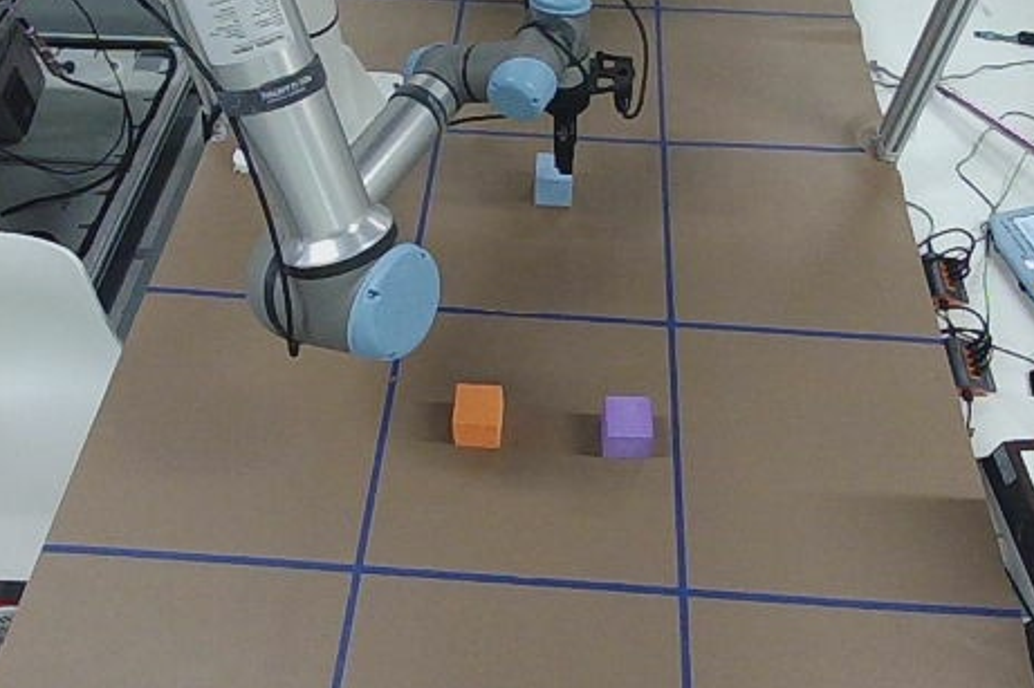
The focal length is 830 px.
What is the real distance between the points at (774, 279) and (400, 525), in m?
0.681
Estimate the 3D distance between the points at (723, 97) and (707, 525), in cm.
84.2
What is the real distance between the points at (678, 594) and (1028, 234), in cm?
95.4
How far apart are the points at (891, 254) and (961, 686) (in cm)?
65.0
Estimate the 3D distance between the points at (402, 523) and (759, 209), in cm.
77.4
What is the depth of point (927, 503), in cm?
106.8
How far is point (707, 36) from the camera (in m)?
1.635
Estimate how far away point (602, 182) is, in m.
1.401
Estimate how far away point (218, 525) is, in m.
1.048
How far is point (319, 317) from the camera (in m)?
0.797
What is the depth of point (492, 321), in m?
1.229
